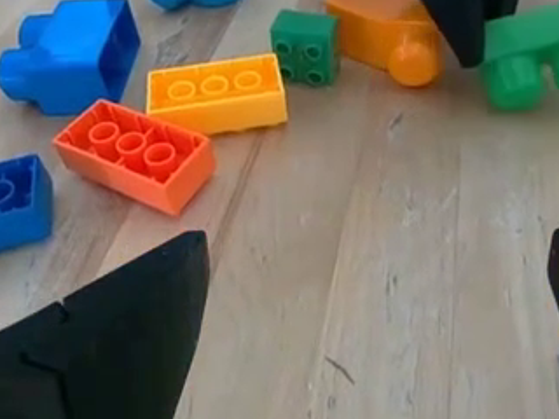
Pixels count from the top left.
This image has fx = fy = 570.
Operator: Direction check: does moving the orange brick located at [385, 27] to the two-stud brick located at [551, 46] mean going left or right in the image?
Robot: Right.
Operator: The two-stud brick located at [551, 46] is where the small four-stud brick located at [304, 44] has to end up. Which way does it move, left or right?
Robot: Right.
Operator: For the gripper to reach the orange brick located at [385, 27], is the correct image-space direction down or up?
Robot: Up.
